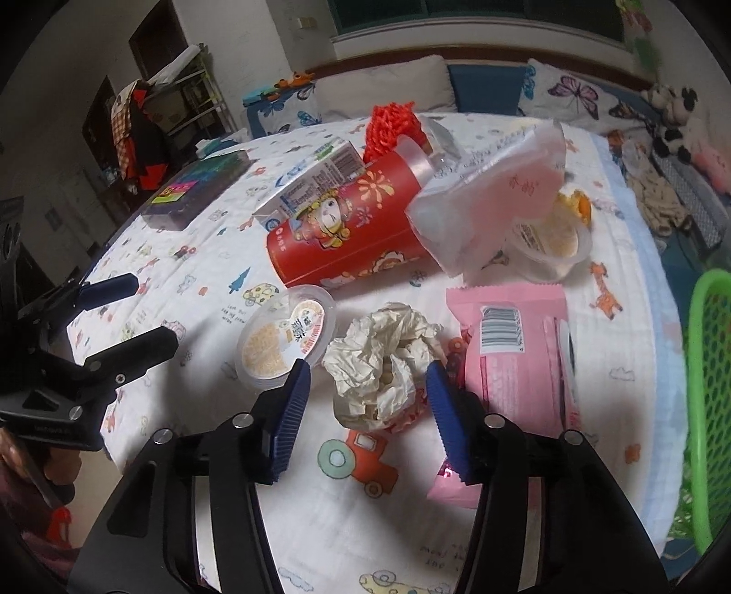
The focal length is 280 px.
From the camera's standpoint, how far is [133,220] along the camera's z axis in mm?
589

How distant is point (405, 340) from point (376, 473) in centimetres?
7.1

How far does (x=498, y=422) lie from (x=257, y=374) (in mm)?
117

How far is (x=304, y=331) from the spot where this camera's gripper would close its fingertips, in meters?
0.04

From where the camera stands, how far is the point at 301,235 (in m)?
0.17

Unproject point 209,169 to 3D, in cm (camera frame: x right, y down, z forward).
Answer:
(-30.9, -24.5, 44.8)

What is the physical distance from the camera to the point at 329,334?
0.14 m

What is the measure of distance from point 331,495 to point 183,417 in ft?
0.43

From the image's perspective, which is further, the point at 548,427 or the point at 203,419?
the point at 203,419

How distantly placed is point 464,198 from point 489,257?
62mm

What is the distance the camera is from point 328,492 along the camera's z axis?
12.0 cm

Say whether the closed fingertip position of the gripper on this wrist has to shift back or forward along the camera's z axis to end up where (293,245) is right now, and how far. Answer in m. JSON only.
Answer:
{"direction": "forward", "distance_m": 0.040}

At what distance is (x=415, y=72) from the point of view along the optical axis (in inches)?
33.25

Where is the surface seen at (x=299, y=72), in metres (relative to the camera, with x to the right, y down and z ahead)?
(-0.404, -1.317, 1.254)

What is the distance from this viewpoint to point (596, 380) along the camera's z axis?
0.386 ft

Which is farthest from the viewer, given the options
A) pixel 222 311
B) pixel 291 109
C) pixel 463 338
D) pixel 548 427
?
pixel 291 109

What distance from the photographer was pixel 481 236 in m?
0.15

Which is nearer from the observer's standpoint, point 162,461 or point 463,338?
point 162,461

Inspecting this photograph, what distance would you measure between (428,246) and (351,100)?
3.829 ft

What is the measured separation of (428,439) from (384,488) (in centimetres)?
3.5

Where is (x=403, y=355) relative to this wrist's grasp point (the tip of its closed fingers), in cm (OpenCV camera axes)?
(1.5, -0.9, -0.4)

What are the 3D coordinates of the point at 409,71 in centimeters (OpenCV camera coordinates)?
(16.5, -88.7, 85.0)

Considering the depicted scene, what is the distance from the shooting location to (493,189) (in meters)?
0.13

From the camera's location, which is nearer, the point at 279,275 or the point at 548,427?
the point at 548,427

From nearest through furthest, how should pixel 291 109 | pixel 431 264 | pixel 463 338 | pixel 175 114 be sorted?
pixel 463 338 < pixel 431 264 < pixel 291 109 < pixel 175 114

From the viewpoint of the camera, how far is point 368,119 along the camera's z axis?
0.50 m

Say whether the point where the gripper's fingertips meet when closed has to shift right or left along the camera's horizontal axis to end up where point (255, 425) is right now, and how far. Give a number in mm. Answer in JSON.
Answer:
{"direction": "left", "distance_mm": 35}
